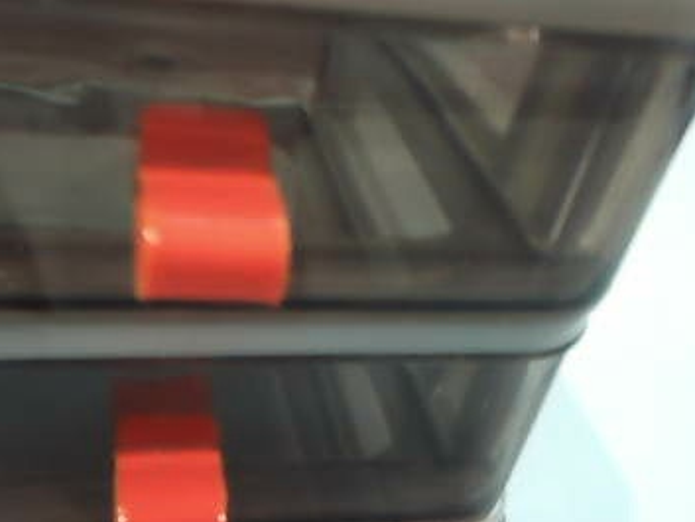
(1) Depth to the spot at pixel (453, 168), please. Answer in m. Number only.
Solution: 0.117
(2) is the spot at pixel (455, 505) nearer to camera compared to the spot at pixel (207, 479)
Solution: no
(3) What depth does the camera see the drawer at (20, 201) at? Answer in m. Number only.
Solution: 0.104
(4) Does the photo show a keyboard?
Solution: no
